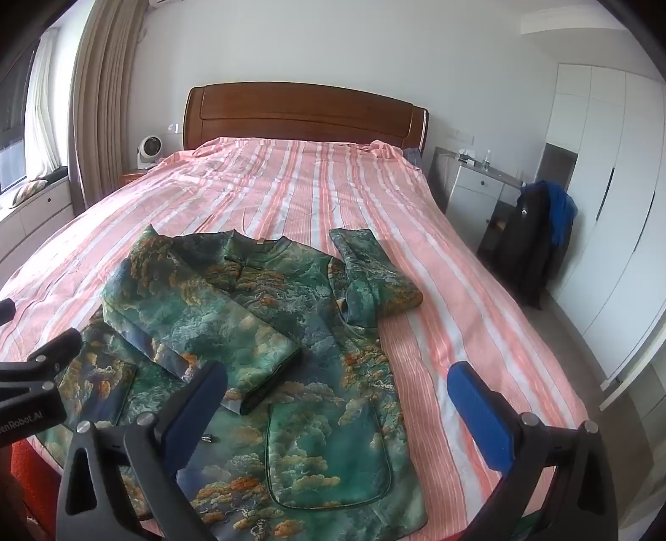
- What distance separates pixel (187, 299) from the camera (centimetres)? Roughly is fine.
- ~39 centimetres
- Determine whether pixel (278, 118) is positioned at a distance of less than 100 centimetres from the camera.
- no
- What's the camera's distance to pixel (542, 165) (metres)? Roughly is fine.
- ~1.77 metres
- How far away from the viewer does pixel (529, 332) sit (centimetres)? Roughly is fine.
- ~50 centimetres
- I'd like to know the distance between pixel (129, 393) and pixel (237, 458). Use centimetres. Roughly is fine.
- ~18 centimetres
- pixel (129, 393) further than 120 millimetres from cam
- yes
